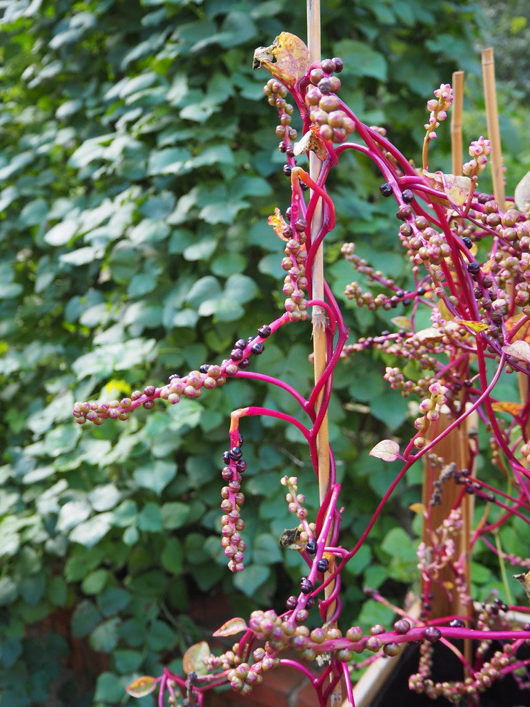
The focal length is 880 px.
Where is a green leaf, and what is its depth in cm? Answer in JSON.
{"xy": [155, 475], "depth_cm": 123.8}
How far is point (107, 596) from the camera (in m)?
1.32
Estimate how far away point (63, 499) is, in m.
1.30
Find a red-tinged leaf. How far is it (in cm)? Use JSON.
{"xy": [284, 59], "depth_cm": 53.5}
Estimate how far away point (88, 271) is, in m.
1.62
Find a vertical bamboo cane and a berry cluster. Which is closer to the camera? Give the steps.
Vertical bamboo cane: pixel (321, 317), depth ≈ 57.8 cm
Berry cluster: pixel (328, 101), depth ≈ 44.6 cm
Depths: 44.6 < 57.8
Closer to the camera: berry cluster
